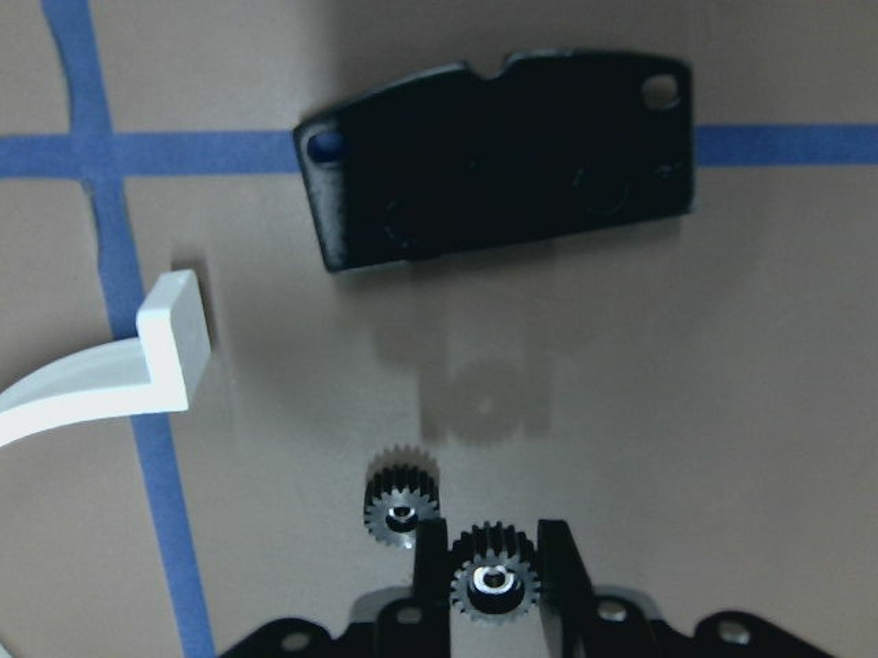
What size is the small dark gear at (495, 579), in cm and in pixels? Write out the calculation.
Physical size: about 2.2 cm
Endpoints: (495, 524), (495, 623)
Apparent size = 623 - 524 = 99 px
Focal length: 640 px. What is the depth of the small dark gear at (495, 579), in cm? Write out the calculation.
Distance from the camera = focal length * physical size / apparent size = 640 * 2.2 / 99 = 14.2 cm
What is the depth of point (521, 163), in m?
0.143
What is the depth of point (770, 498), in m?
0.197
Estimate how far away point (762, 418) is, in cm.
18.6
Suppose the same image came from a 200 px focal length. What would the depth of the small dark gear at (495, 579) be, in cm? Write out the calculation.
Distance from the camera = focal length * physical size / apparent size = 200 * 2.2 / 99 = 4.4 cm
